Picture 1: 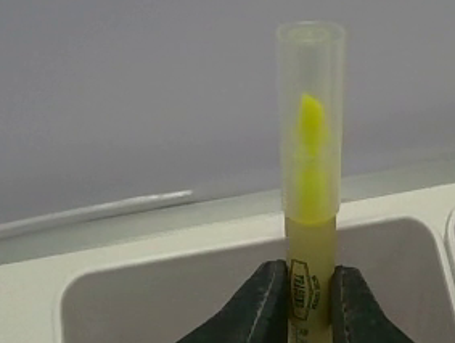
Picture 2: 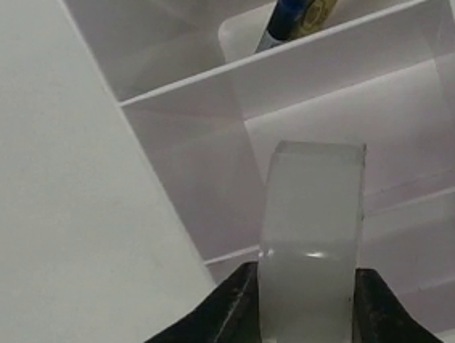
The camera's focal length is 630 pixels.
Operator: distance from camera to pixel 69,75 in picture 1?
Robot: 31.6 centimetres.
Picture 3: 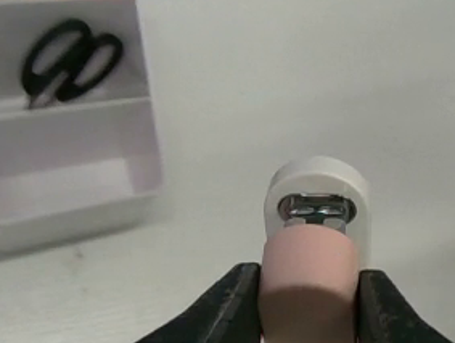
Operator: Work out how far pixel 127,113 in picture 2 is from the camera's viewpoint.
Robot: 18.5 centimetres.
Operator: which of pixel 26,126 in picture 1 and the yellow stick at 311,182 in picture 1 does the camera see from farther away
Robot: Pixel 26,126 in picture 1.
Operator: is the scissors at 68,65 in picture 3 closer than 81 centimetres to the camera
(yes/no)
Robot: Yes.
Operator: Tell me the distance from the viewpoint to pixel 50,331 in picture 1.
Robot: 31.0 centimetres.
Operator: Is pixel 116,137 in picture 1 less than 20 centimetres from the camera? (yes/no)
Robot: No.
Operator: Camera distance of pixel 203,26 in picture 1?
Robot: 30.6 centimetres.
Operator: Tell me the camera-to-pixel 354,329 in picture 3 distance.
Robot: 13.2 centimetres.
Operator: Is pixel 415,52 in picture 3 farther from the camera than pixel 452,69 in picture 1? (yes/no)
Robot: Yes.
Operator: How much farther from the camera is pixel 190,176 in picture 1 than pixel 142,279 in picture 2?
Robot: 6.5 centimetres.
